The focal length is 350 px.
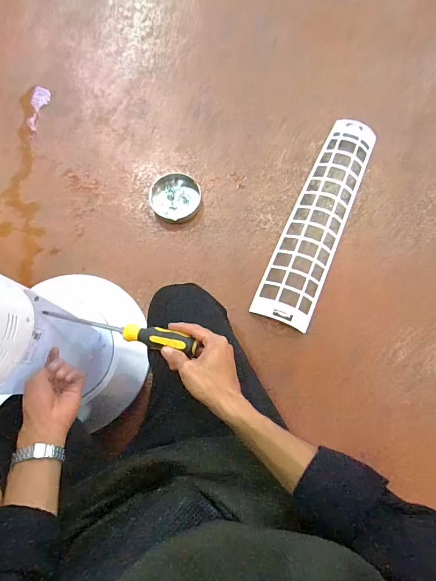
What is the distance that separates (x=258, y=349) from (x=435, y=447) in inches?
16.56

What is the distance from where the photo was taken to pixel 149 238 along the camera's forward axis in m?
0.841

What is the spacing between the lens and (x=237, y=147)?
885 millimetres

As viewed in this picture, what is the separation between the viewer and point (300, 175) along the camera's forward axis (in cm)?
86.0

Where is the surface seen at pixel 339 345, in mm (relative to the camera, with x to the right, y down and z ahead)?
(266, 121, 767)

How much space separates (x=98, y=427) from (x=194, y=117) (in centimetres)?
77.3

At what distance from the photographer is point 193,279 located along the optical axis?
31.85 inches

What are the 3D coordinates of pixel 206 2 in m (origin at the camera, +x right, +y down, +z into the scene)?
(-0.033, -0.809, 1.010)

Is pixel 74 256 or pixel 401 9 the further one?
pixel 401 9

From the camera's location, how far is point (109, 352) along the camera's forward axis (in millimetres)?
722

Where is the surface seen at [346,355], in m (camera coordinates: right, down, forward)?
(0.280, 0.143, 0.762)

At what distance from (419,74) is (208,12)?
23.53 inches

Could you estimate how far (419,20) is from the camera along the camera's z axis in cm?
97.0

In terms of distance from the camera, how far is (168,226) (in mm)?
846

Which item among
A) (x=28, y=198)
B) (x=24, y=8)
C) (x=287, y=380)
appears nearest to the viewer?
(x=287, y=380)

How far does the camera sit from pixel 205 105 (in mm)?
926

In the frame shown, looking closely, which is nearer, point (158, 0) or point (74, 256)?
point (74, 256)

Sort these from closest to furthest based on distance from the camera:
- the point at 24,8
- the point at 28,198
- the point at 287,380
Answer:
the point at 287,380
the point at 28,198
the point at 24,8

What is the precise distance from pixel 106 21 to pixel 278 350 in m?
0.987

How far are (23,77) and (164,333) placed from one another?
2.861 feet

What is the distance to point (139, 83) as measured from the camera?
944mm

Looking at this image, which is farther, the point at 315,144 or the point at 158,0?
the point at 158,0

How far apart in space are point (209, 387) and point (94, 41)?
3.285 ft
